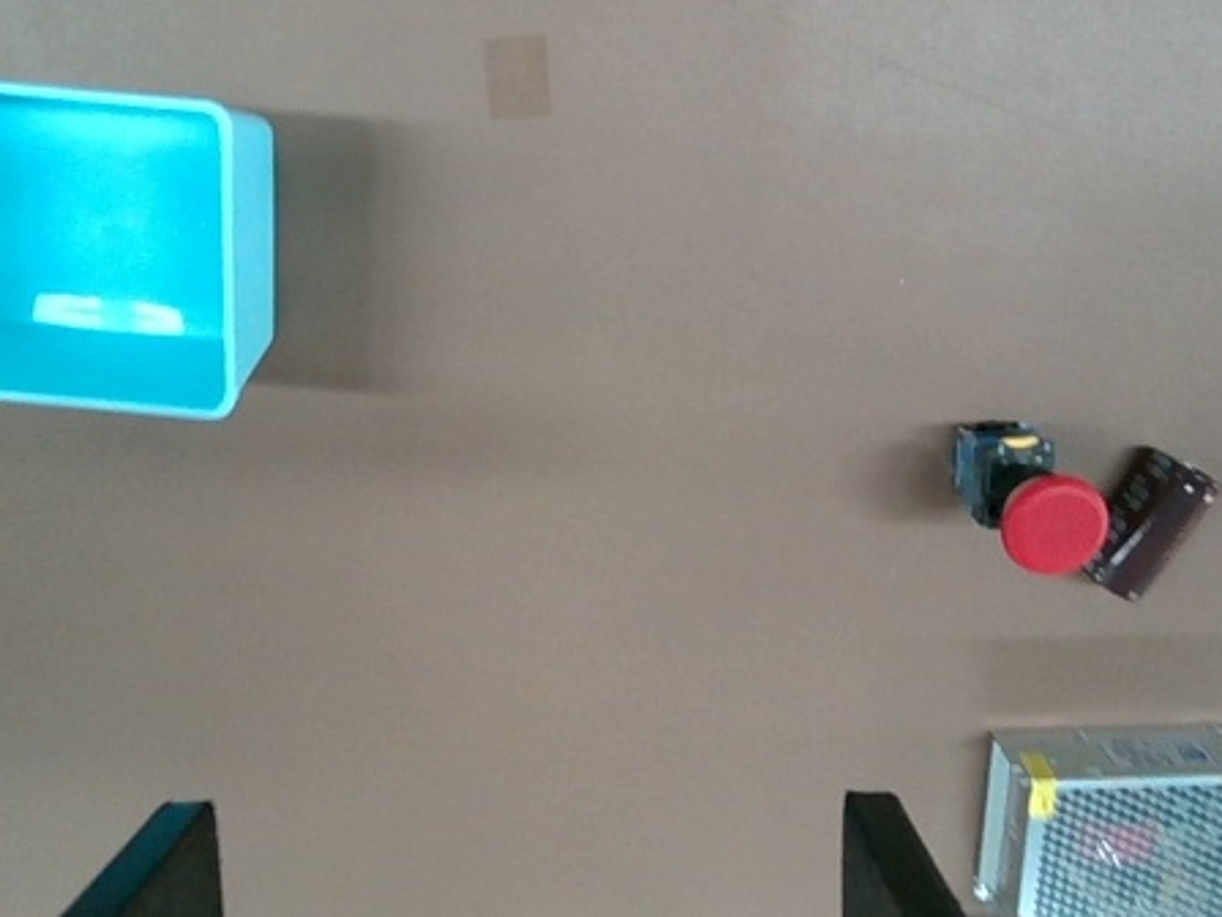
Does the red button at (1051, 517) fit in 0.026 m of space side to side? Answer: No
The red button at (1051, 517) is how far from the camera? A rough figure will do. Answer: 38 cm
